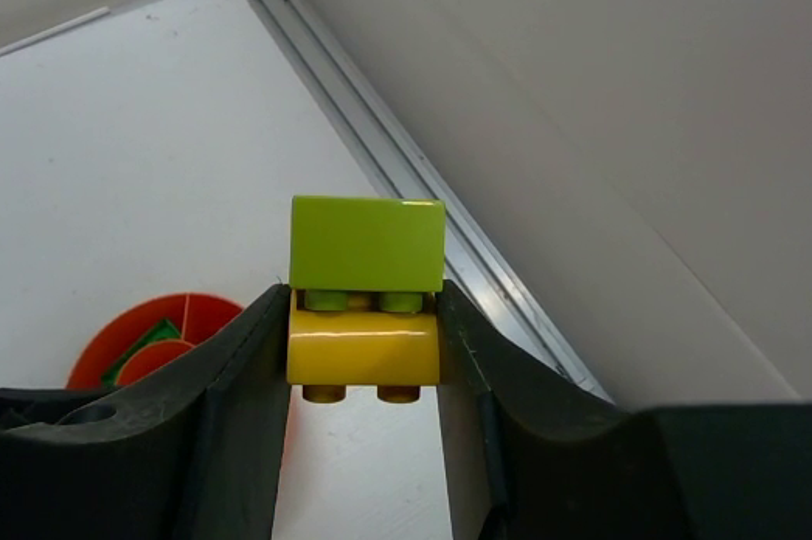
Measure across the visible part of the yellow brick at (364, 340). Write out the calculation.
Physical size ≈ 1.5 cm
Edges: (364, 311), (364, 385)
Size in the image = 385 - 311 = 74 px
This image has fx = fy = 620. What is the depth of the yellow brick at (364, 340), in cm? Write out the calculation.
Distance from the camera = focal length * physical size / size in the image = 620 * 1.5 / 74 = 12.6 cm
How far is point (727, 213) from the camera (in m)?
0.36
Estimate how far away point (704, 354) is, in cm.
42.2
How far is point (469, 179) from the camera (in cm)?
60.1
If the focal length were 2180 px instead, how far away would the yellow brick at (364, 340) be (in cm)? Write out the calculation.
Distance from the camera = focal length * physical size / size in the image = 2180 * 1.5 / 74 = 44.2 cm
